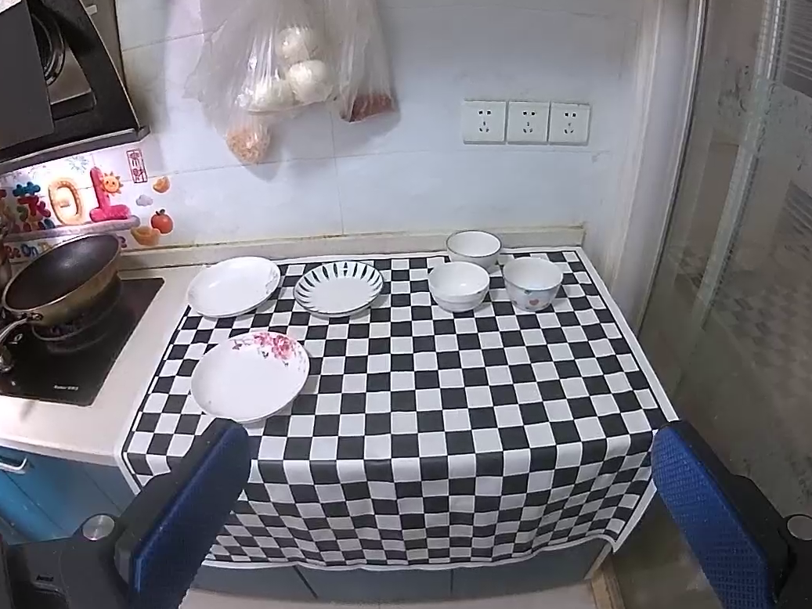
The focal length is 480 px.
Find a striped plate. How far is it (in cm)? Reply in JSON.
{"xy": [339, 288], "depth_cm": 93.7}
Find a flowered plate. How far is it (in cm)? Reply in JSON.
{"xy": [249, 376], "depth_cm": 73.7}
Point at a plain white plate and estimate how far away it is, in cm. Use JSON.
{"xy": [233, 286], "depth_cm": 94.6}
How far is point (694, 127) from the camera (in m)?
0.750
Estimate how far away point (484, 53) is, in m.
0.826
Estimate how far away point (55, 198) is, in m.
0.870
